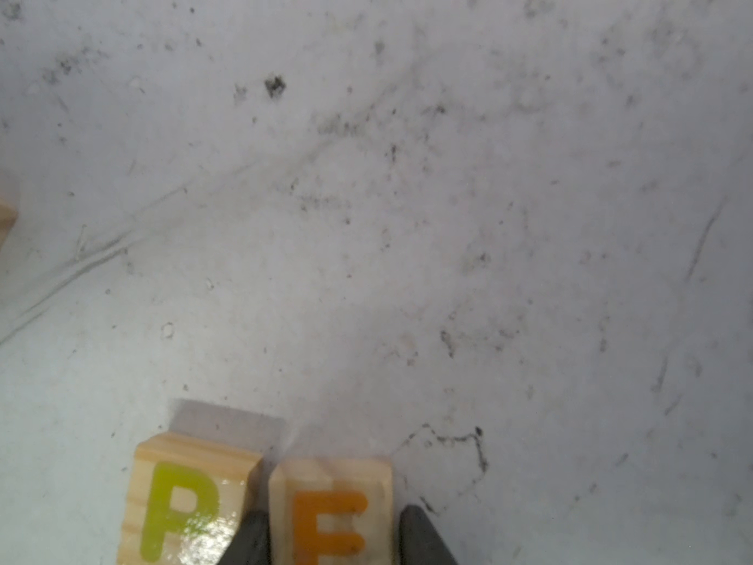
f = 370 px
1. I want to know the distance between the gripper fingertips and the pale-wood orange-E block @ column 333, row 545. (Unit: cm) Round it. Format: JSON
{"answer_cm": 1}
